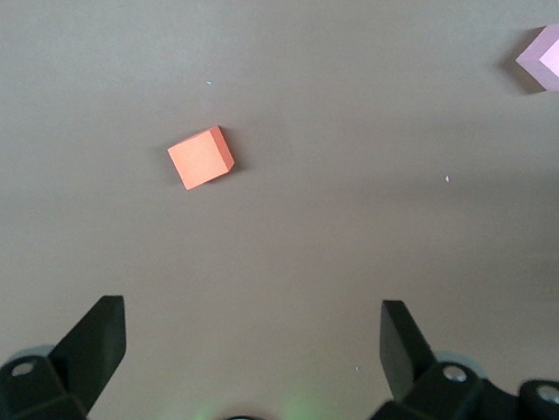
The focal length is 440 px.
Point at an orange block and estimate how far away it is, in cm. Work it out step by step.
Position in the image: (201, 157)
Endpoints: (192, 137), (212, 179)
Size in the image = sqrt((212 - 192)^2 + (179 - 137)^2) = 47 px
True size ≈ 6.0 cm
Distance from the camera = focal length * true size / size in the image = 440 * 6.0 / 47 = 56.2 cm
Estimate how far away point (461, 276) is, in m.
0.650
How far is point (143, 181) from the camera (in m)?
0.639
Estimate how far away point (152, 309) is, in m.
0.677
